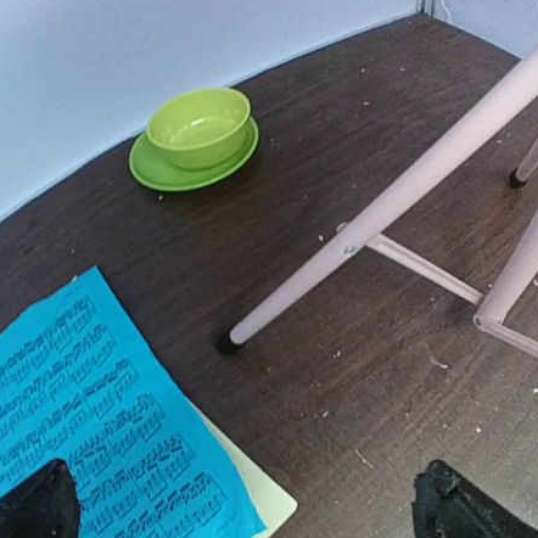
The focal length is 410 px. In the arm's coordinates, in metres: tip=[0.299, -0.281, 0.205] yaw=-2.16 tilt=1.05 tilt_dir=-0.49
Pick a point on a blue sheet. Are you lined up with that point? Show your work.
Blue sheet: at (69, 386)
Where the gripper would land if lowered vertically: (291, 517)
Gap right in the picture ≈ -0.186 m
Gap up in the picture ≈ 0.102 m
Picture right, in the arm's axes = (cos(yaw), sin(yaw)) = (cos(-2.16), sin(-2.16)) = (-0.556, -0.831)
Picture up, in the arm's axes = (-sin(yaw), cos(yaw)) = (0.831, -0.556)
Move = gap right * picture right + gap up * picture up = -0.186 * (-0.556, -0.831) + 0.102 * (0.831, -0.556) = (0.188, 0.098) m
New position = tip + move = (0.299, -0.281) + (0.188, 0.098) = (0.487, -0.183) m
Length of the move = sqrt(0.188^2 + 0.098^2) = 0.212 m
Lined up (within 0.02 m)? 0.212 >= 0.02, so no
